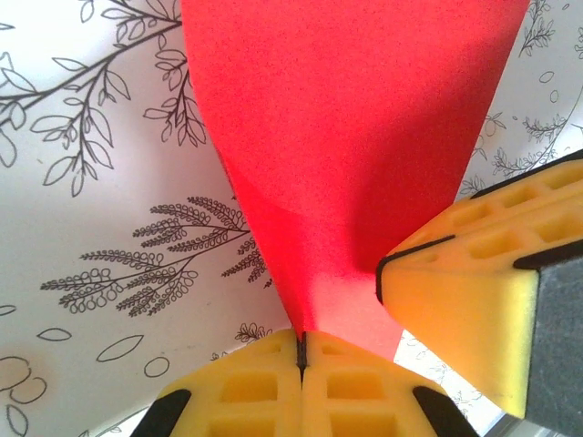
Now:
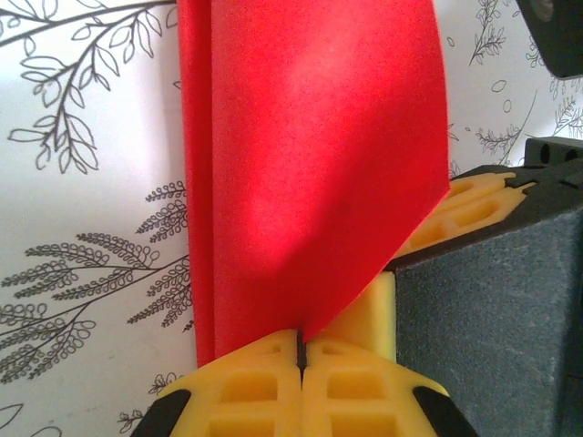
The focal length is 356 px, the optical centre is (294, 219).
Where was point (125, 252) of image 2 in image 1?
[222, 215]
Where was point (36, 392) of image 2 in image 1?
[153, 327]
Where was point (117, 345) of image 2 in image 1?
[212, 294]
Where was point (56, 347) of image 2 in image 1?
[168, 291]
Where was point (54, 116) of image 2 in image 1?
[176, 99]
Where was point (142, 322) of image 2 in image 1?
[233, 276]
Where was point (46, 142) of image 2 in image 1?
[169, 120]
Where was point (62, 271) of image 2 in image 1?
[175, 227]
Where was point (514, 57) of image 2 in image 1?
[562, 49]
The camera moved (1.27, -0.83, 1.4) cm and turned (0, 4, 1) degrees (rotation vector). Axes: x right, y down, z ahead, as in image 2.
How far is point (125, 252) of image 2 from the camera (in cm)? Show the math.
Same point in image 1: (222, 215)
Lens distortion: small
Corrected for the turn = (222, 215) rotated by (0, -4, -1) degrees = (196, 216)
Parallax in x = 196 - 125 = 71 px
Pixels from centre = 196 - 294 = -98 px
Depth = (focal length × move right - pixels from centre × move ahead) / parallax = (356 × 1.27 - (-98) × 1.4) / 71 = (452.12 - (-137.2)) / 71 = 589.32 / 71 = 8.3 cm
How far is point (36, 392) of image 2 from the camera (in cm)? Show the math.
Same point in image 1: (153, 327)
Lens distortion: small
Corrected for the turn = (153, 327) rotated by (0, -4, -1) degrees = (125, 333)
Parallax in x = 125 - 36 = 89 px
Pixels from centre = 125 - 294 = -169 px
Depth = (focal length × move right - pixels from centre × move ahead) / parallax = (356 × 1.27 - (-169) × 1.4) / 89 = (452.12 - (-236.6)) / 89 = 688.72 / 89 = 7.7 cm
